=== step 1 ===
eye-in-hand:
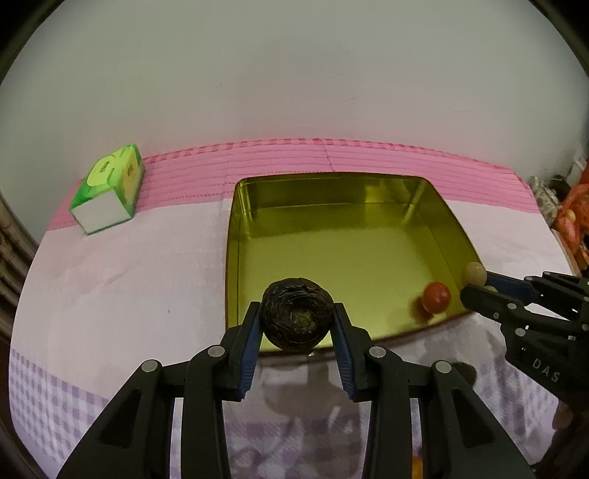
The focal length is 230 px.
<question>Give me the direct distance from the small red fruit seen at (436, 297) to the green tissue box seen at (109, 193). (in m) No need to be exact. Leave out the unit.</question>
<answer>0.40</answer>
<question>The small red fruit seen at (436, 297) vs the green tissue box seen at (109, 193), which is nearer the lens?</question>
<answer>small red fruit</answer>
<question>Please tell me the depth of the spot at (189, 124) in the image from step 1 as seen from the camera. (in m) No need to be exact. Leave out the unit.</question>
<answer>0.33</answer>
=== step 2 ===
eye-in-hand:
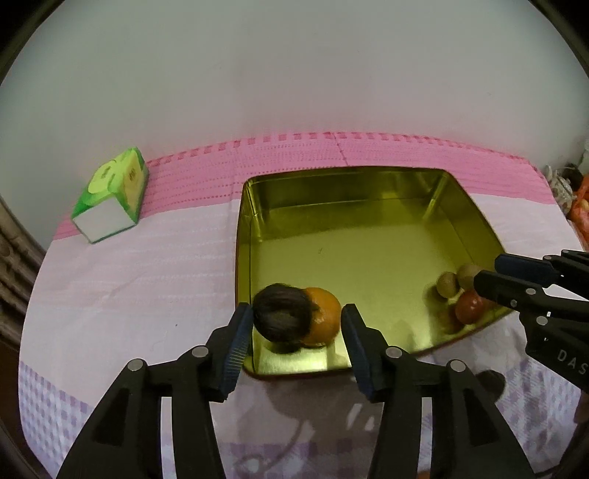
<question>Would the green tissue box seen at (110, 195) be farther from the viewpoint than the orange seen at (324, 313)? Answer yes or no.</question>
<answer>Yes.</answer>
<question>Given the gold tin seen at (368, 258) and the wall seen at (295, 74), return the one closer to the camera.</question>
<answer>gold tin</answer>
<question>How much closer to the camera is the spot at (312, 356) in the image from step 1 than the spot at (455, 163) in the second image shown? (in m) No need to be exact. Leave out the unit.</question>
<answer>0.14</answer>
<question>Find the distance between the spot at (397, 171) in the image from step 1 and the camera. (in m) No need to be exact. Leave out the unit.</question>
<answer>0.34</answer>
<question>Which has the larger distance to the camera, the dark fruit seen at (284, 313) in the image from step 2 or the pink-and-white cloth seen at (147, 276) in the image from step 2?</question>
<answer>pink-and-white cloth</answer>
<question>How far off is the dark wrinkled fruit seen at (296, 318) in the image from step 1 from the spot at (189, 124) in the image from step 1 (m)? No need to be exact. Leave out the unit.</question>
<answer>0.39</answer>
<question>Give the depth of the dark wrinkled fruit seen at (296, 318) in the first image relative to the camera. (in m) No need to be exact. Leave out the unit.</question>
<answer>0.10</answer>
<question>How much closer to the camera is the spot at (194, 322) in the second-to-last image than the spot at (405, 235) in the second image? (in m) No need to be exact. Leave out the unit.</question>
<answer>0.04</answer>
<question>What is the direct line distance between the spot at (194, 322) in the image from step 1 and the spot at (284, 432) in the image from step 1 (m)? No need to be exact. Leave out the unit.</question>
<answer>0.12</answer>
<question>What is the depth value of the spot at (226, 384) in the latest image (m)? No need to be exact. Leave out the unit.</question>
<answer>0.07</answer>
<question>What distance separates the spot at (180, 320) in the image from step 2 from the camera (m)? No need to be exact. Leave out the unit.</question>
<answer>0.18</answer>
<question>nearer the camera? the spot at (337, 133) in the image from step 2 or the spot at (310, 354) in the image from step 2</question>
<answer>spot at (310, 354) in the image from step 2</answer>
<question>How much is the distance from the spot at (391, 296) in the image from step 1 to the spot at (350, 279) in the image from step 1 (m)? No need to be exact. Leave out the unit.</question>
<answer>0.05</answer>
